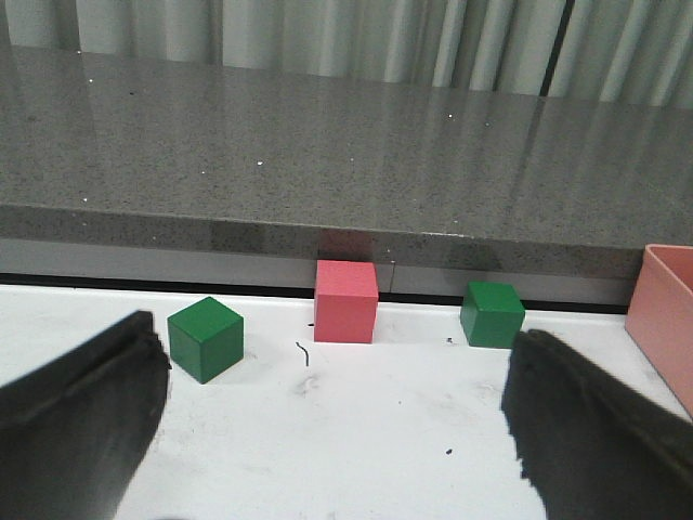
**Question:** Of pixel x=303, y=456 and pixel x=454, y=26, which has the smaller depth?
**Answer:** pixel x=303, y=456

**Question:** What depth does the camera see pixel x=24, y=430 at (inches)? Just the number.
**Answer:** 2.6

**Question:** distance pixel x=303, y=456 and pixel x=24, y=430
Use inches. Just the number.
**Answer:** 15.1

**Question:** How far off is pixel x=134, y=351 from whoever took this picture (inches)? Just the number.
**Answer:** 3.5

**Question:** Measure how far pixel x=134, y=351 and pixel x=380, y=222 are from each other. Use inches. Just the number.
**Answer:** 19.0

